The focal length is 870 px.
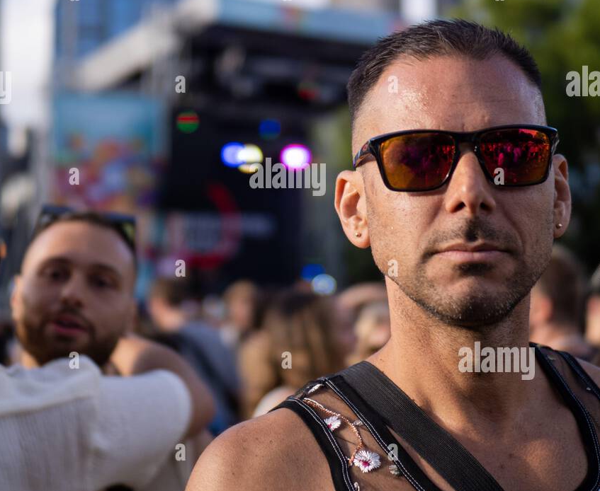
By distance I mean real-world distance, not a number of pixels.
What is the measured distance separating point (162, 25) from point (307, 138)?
17.6 ft

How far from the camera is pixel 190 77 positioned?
2489 cm

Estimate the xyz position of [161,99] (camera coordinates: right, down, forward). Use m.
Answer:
(-3.47, -3.67, 21.79)

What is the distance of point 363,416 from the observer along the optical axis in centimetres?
165

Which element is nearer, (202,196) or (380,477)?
(380,477)

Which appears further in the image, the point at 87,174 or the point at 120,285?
the point at 87,174

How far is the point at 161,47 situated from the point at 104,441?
21951mm

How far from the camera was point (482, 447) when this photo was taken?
170cm

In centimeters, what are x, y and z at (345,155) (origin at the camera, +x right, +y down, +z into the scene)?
(186, -371, 3585)

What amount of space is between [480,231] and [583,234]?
2345 centimetres

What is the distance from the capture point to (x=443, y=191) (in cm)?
169

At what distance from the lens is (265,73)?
25.5m

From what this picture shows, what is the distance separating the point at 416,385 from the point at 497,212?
0.37 m

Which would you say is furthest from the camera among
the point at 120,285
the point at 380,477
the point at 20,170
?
the point at 20,170

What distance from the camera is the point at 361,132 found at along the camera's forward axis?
185 cm

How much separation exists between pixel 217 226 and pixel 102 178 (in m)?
3.32

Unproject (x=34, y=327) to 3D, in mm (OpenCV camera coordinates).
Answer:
(-919, 283, 3028)

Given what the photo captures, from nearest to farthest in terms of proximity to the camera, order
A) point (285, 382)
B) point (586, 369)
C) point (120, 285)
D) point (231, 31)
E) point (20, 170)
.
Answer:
1. point (586, 369)
2. point (120, 285)
3. point (285, 382)
4. point (231, 31)
5. point (20, 170)

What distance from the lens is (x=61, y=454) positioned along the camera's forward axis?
7.81ft

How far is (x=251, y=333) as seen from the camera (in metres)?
6.53

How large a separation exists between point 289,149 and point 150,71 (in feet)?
62.2

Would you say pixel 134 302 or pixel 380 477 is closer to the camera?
pixel 380 477

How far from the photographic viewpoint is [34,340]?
3.02 metres
